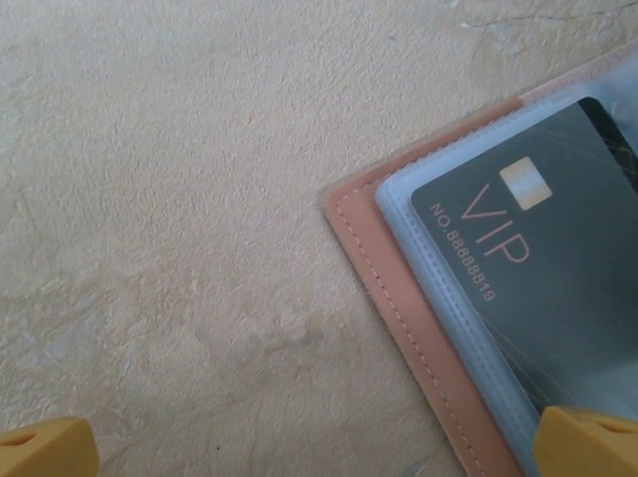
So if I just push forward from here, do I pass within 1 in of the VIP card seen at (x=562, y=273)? no
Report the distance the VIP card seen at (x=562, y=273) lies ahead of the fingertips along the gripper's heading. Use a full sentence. Moving straight along its axis, the tool tip reaches the level of the VIP card seen at (x=562, y=273) after 2.2 cm.
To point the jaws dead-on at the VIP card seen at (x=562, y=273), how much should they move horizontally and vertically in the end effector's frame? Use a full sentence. To line the gripper up with the VIP card seen at (x=562, y=273) in its own frame, it should move 5.8 cm right and 2.7 cm up.
